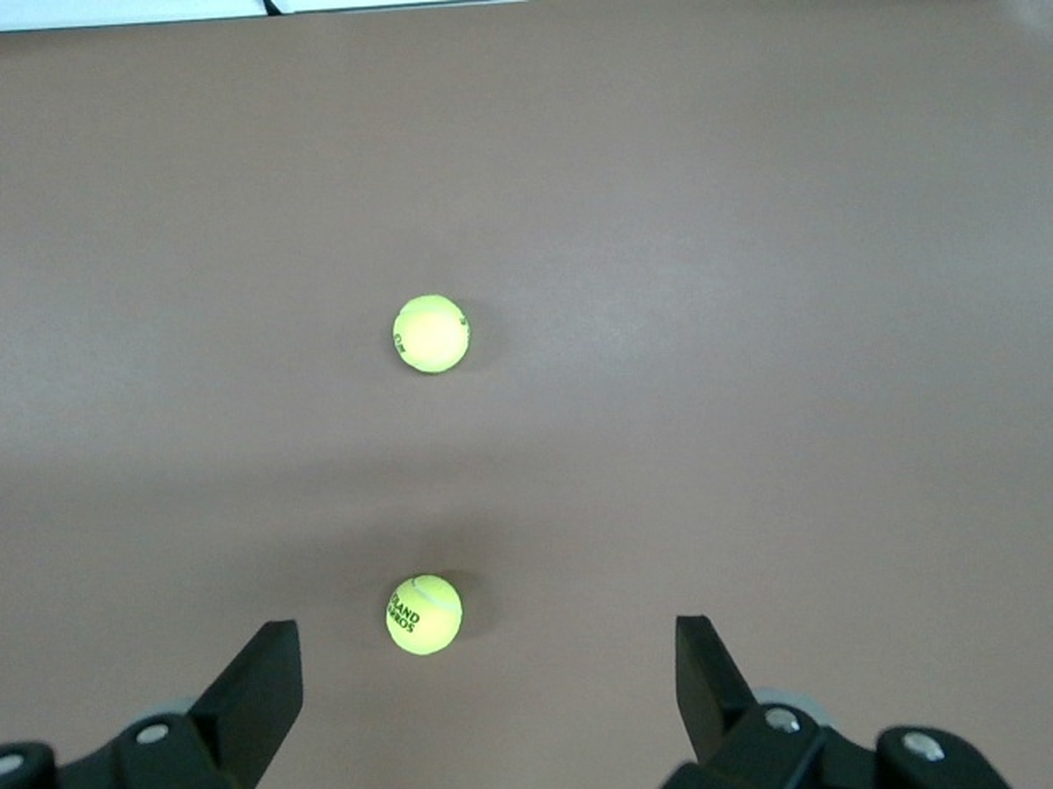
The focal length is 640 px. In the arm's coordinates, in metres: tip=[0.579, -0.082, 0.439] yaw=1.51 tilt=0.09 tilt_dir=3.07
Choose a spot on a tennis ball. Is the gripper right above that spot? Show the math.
Tennis ball: at (425, 604)
Going straight down, the gripper lands at: (515, 448)
Offset right in the picture ≈ -0.079 m
Offset up in the picture ≈ -0.129 m
Picture right, in the arm's axes = (cos(yaw), sin(yaw)) = (cos(1.51), sin(1.51)) = (0.061, 0.998)
Picture up, in the arm's axes = (-sin(yaw), cos(yaw)) = (-0.998, 0.061)
Move = offset right × picture right + offset up × picture up = -0.079 × (0.061, 0.998) + (-0.129) × (-0.998, 0.061) = (0.124, -0.087) m
Goal = tip + move = (0.579, -0.082) + (0.124, -0.087) = (0.703, -0.169) m
Distance to move = √(0.124² + (-0.087)²) = 0.151 m
Lined up (within 0.02 m)? 0.151 ≥ 0.02, so no
